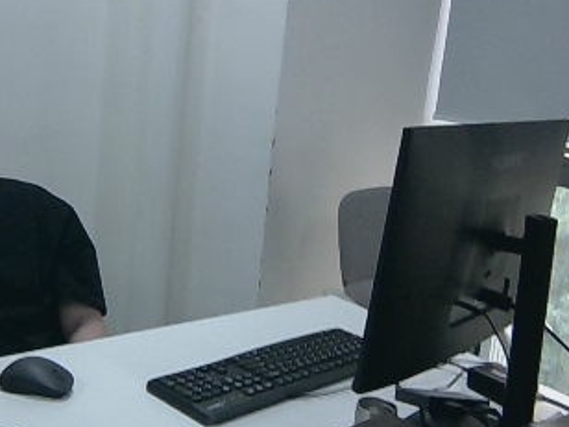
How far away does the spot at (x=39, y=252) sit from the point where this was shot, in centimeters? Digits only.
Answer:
160.6
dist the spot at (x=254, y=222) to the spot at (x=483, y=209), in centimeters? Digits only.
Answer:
137.2
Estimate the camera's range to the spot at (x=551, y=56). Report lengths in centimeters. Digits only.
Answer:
267.6
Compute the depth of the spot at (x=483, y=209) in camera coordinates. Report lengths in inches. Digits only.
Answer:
45.0
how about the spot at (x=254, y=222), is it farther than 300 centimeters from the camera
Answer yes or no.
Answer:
No.
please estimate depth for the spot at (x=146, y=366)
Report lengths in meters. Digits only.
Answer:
1.348
